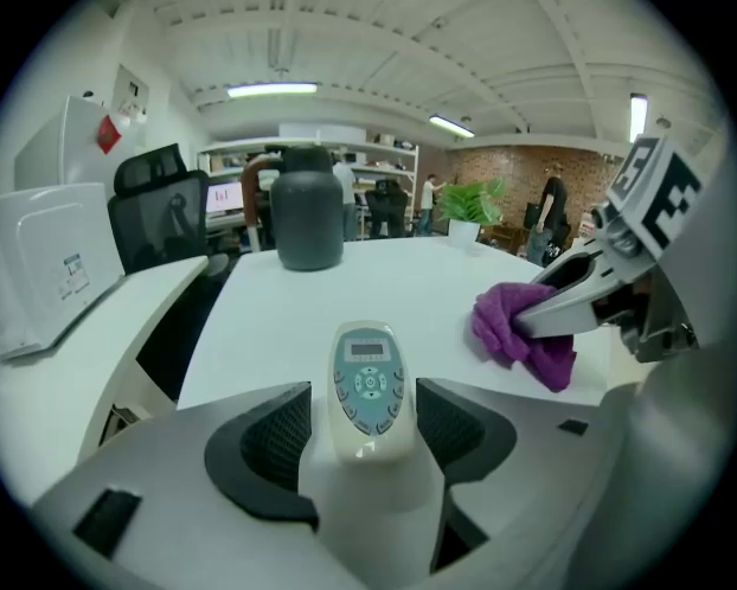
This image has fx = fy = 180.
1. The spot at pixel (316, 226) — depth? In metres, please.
Approximately 0.279 metres.
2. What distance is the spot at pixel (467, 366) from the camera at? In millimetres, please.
Estimated at 147 millimetres.
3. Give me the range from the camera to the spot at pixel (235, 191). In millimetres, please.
I'd estimate 1859 millimetres.
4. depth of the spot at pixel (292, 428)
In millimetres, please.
I'd estimate 66 millimetres.
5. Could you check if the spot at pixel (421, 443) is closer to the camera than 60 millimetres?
No.
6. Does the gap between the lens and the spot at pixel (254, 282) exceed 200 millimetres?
Yes.
